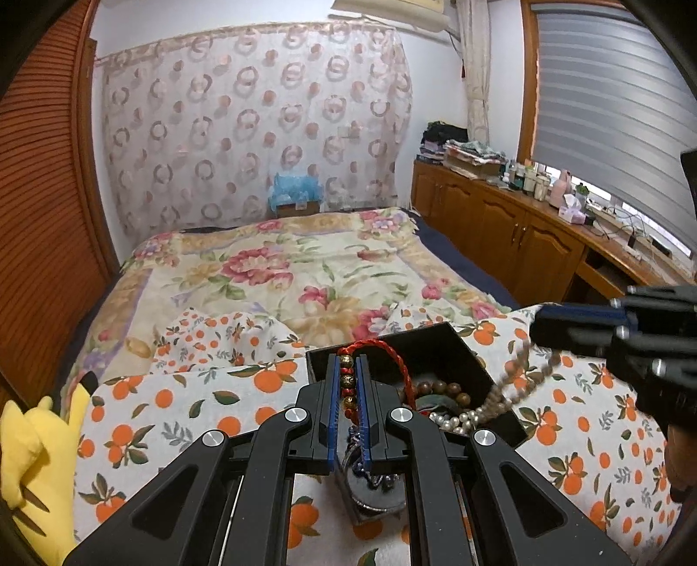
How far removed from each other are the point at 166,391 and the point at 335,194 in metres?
1.935

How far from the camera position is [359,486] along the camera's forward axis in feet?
0.529

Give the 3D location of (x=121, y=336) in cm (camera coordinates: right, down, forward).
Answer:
(-62.4, 11.1, 53.7)

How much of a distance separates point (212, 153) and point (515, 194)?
1951mm

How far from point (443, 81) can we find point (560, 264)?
173.2 cm

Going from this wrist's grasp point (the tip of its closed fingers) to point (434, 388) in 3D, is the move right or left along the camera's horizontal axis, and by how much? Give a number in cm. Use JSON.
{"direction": "right", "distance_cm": 7.7}

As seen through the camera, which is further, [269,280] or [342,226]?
[342,226]

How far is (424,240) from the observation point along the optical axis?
3.886 feet

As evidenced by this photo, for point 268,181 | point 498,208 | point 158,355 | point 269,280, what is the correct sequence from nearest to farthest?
point 158,355 < point 269,280 < point 498,208 < point 268,181

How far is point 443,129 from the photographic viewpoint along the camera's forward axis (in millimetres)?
1650

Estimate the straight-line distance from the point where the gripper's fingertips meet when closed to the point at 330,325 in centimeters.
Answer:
56.5

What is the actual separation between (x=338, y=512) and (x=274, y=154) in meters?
1.967

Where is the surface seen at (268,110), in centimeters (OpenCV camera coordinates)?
(-54.0, -126.4, 144.1)

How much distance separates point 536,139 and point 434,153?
829 mm

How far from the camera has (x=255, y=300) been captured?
780 millimetres

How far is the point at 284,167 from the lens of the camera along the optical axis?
1.737 metres

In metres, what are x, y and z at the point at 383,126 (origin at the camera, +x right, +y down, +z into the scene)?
(0.262, -1.268, 1.699)

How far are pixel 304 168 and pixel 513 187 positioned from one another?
145.9 cm

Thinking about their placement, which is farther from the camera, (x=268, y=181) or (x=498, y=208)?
(x=268, y=181)

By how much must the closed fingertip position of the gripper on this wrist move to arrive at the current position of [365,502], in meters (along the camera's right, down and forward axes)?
(0.013, 0.114, 0.020)

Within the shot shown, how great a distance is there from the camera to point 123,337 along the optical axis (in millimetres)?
537

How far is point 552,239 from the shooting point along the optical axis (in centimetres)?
100.7

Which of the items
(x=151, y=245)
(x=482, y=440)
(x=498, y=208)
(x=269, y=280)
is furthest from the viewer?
(x=498, y=208)

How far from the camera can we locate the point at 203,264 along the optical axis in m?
0.962

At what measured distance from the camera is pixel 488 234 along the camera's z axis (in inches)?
56.26

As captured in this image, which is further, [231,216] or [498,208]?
[231,216]

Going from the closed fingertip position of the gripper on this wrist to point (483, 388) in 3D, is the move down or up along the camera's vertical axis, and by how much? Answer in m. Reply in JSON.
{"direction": "down", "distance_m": 0.038}
